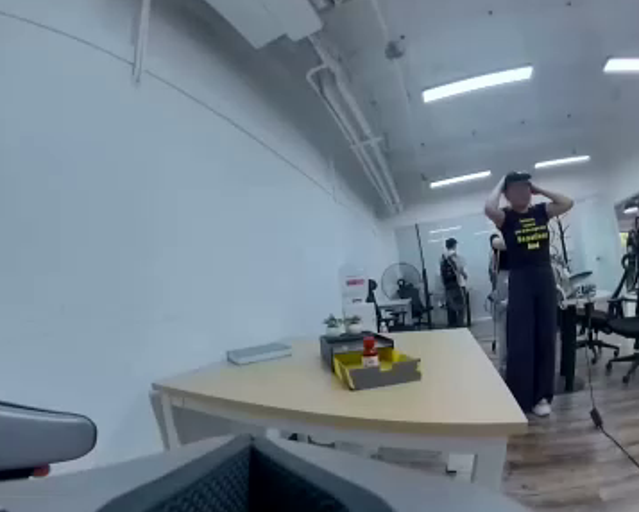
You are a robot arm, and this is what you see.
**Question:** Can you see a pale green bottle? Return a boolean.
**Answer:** false

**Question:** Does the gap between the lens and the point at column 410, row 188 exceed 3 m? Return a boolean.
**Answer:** true

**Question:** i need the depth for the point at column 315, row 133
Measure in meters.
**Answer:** 3.42

